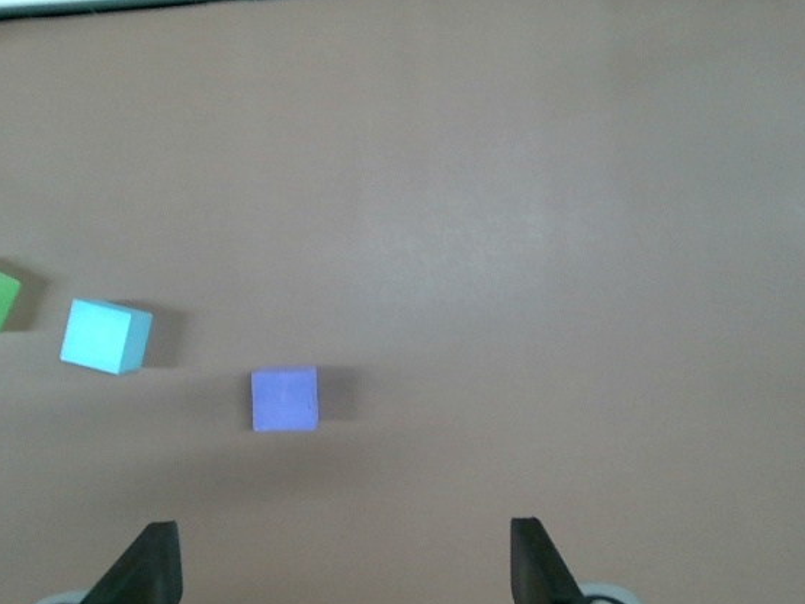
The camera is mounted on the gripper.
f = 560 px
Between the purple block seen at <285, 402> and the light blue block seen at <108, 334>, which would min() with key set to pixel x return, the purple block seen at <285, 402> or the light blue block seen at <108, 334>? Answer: the light blue block
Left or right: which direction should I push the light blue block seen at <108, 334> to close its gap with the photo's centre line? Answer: right
